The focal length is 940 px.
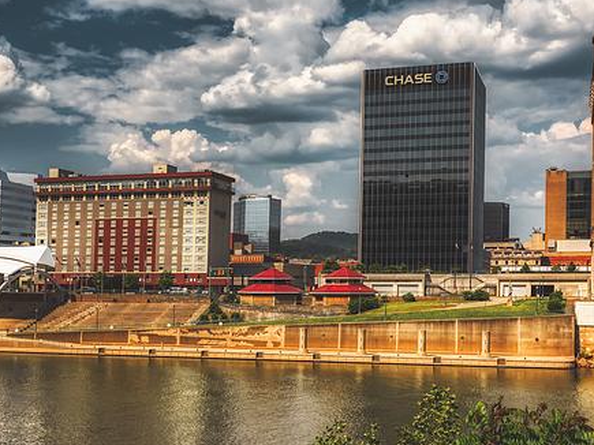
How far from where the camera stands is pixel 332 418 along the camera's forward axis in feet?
263

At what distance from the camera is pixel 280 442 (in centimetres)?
6955

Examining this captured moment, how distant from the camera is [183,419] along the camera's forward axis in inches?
3115

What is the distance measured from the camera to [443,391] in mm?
32945

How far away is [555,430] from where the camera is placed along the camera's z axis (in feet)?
100.0

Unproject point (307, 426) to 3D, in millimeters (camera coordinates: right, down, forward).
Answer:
(730, 16177, 76146)

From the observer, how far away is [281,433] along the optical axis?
73.3 metres

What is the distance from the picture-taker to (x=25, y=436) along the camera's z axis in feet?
229

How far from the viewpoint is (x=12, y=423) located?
246 ft

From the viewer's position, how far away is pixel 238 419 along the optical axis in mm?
79674
